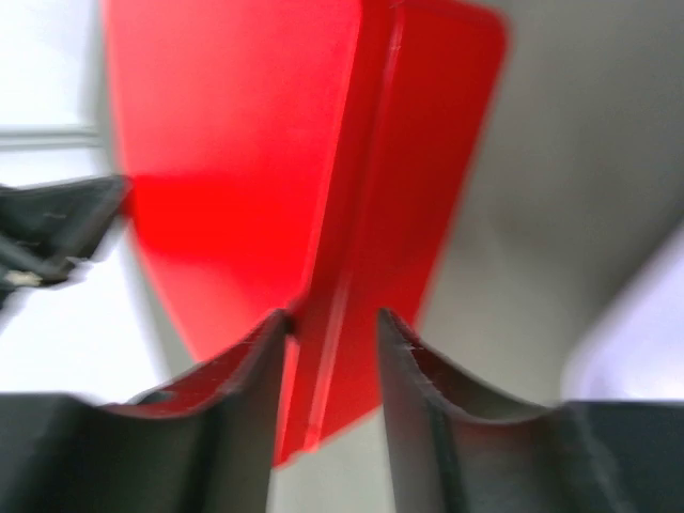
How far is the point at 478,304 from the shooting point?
0.562ft

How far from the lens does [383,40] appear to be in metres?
0.102

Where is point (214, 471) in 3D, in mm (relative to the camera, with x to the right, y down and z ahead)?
(-18, 31, 60)

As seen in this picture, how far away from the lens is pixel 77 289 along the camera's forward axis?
27.39 inches

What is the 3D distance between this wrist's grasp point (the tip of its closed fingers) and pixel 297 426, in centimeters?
5.7

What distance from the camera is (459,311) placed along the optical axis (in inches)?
7.10

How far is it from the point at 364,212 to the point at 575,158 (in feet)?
0.225

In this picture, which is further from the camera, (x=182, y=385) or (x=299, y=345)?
(x=299, y=345)

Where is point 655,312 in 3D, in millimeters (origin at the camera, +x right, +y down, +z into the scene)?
(90, 15, 118)

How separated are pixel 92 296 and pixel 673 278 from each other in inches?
30.97

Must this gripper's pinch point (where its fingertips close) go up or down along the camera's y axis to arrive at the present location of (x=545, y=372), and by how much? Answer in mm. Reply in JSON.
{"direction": "down", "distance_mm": 21}

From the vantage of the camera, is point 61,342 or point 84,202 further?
point 61,342

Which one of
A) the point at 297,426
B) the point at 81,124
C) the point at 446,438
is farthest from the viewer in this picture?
the point at 81,124

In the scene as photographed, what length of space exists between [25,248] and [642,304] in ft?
1.136

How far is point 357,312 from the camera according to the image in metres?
0.157

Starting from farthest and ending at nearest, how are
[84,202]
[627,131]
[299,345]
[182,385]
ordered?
1. [84,202]
2. [299,345]
3. [627,131]
4. [182,385]

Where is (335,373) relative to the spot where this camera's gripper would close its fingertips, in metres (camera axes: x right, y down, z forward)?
(0.001, 0.025, 0.020)

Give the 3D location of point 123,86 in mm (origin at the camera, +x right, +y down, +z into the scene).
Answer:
(-138, -110, 263)

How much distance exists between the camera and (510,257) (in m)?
0.156

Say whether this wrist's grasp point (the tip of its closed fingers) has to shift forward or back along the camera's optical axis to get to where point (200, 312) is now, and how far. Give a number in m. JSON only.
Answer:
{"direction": "forward", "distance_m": 0.080}

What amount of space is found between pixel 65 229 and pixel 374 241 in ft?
0.852

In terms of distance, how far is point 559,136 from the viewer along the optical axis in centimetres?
13.3

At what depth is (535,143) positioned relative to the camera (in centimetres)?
13.9

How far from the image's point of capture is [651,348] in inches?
4.80

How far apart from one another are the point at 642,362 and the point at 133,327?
0.760 meters

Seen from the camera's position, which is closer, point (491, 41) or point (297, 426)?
point (491, 41)

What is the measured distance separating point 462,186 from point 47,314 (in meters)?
0.733
